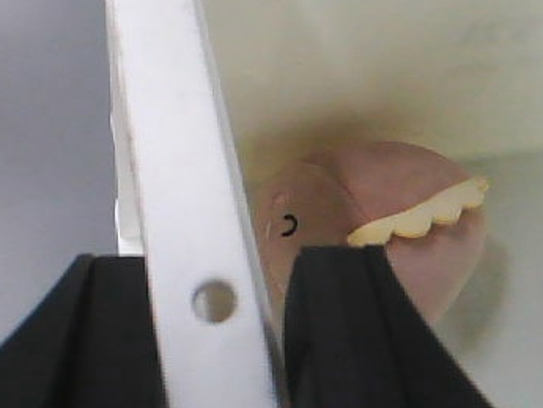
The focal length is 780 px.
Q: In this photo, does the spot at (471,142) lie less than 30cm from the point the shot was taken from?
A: no
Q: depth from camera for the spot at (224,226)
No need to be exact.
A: approximately 10cm
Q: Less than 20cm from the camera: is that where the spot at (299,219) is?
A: no
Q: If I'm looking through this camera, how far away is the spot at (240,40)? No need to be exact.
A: approximately 27cm
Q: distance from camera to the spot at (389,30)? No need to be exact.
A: approximately 29cm
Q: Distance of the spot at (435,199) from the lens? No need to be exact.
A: approximately 30cm
